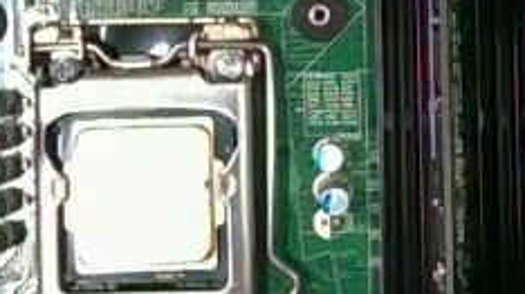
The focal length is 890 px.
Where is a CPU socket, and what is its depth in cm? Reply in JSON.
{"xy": [155, 111], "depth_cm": 18.9}
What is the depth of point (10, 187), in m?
0.190
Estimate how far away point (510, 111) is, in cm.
18.7
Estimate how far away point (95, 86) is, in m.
0.189
